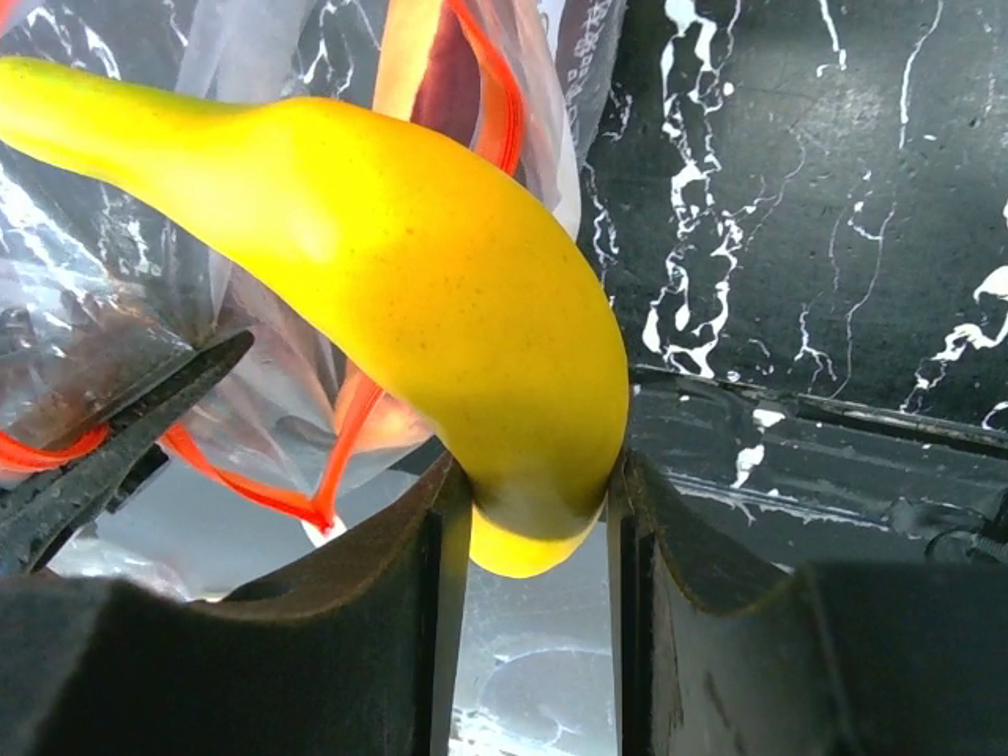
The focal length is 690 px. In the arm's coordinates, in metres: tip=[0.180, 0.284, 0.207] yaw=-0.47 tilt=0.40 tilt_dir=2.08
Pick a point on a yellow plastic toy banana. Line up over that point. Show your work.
Yellow plastic toy banana: pixel (388, 232)
Spot straight below the gripper: (544, 463)
Gap right in the picture ~ -0.014 m
Gap up in the picture ~ 0.063 m
Picture right, in the arm's axes = (cos(yaw), sin(yaw)) = (cos(-0.47), sin(-0.47)) = (0.892, -0.453)
Picture up, in the arm's axes = (-sin(yaw), cos(yaw)) = (0.453, 0.892)
Move = gap right * picture right + gap up * picture up = -0.014 * (0.892, -0.453) + 0.063 * (0.453, 0.892) = (0.016, 0.063) m
New position = tip + move = (0.180, 0.284) + (0.016, 0.063) = (0.196, 0.347) m
Distance to move = sqrt(0.016**2 + 0.063**2) = 0.065 m
Lined up before the move (within 0.02 m)? 0.065 >= 0.02, so no
